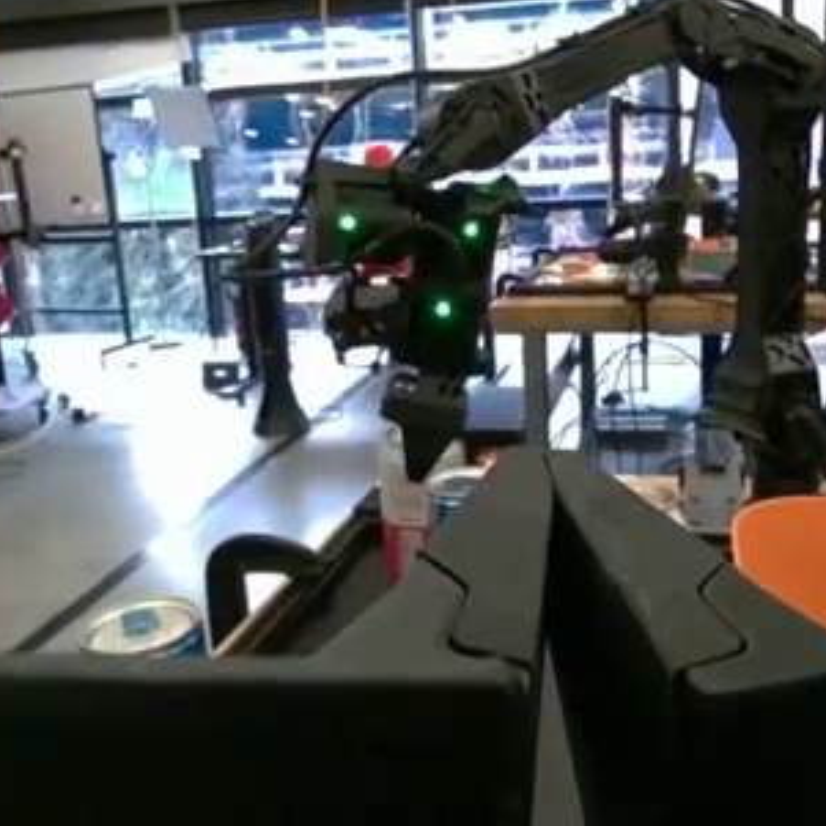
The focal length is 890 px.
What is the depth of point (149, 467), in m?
3.733
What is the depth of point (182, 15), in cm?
494.7
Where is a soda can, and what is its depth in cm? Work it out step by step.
Pixel: (152, 632)
Edges: (89, 628), (204, 628)
Apparent size = 204 − 89 = 115 px
Real size ≈ 5.2 cm
Distance = focal length × real size ÷ apparent size = 890 × 5.2 ÷ 115 = 40.2 cm
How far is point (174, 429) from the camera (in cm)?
424.7
